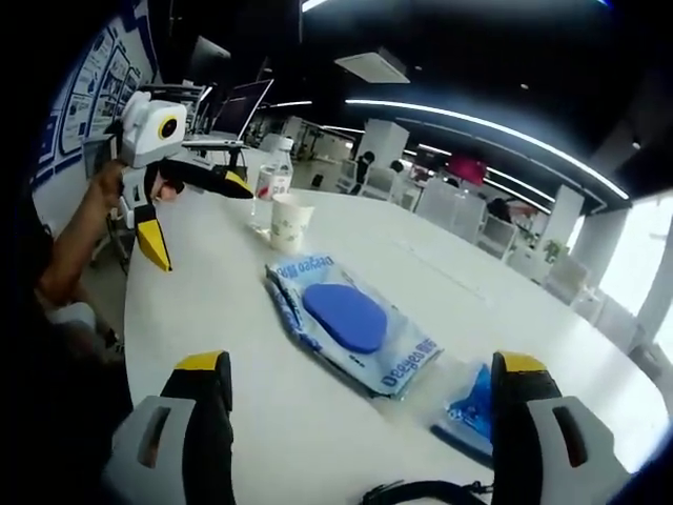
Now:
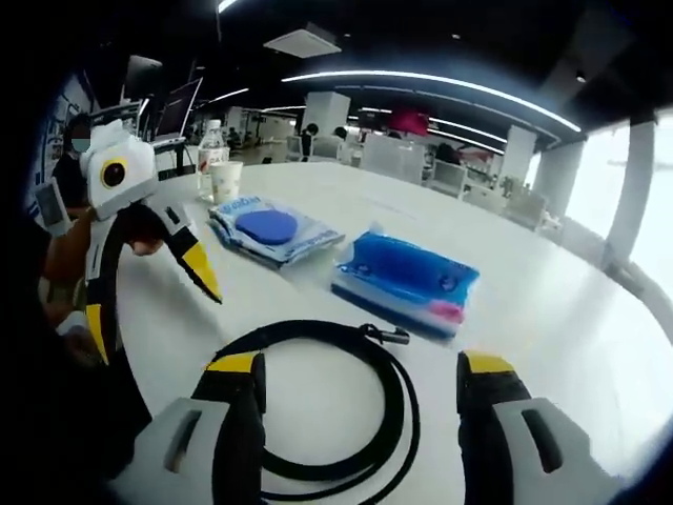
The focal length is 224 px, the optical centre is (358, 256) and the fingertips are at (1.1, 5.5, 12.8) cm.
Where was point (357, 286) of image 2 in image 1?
[466, 434]
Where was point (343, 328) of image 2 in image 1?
[452, 487]
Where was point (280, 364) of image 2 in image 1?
out of view
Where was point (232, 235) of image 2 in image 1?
[303, 324]
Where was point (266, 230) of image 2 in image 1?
[349, 328]
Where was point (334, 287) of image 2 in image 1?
[437, 429]
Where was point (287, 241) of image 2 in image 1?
[377, 350]
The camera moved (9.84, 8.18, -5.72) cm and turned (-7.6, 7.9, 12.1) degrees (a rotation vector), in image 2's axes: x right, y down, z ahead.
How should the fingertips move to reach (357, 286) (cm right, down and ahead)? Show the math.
Match in image 1: (466, 434)
Lens distortion: too large to triangulate
Depth by eye ≈ 21.7 cm
Right of the camera = (x − centre x) × depth / focal length = (357 − 358) × 21.7 / 224 = -0.1 cm
Down from the camera = (y − centre y) × depth / focal length = (286 − 256) × 21.7 / 224 = 2.9 cm
Offset = (right, down, depth) − fingertips = (-0.1, 2.9, 21.7) − (1.1, 5.5, 12.8) = (-1.2, -2.6, 8.9) cm
Between the fingers? no
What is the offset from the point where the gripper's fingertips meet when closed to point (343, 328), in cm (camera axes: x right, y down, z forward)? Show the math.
Match in image 1: (452, 487)
Lens distortion: too large to triangulate
Depth by eye ≈ 17.0 cm
Right of the camera ≈ -1.2 cm
Down from the camera ≈ 5.7 cm
Offset = (right, down, depth) − fingertips = (-1.2, 5.7, 17.0) − (1.1, 5.5, 12.8) = (-2.3, 0.2, 4.2) cm
Between the fingers? no
